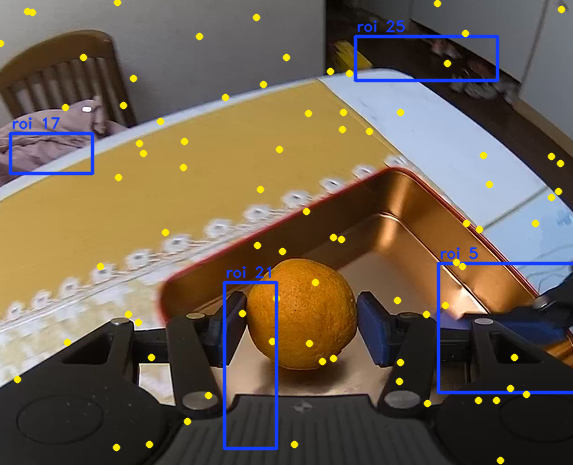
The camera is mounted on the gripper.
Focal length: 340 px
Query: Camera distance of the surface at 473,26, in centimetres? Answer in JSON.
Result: {"value_cm": 156.3}
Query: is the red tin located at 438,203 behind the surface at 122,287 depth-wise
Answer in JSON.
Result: {"value": false}
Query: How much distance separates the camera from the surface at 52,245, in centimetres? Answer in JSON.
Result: {"value_cm": 27.6}
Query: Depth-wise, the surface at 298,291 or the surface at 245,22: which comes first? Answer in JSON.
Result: {"value": "surface at 298,291"}
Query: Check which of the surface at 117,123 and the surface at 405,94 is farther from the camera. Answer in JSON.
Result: {"value": "surface at 117,123"}
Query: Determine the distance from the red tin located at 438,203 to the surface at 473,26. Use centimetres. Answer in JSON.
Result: {"value_cm": 207.2}
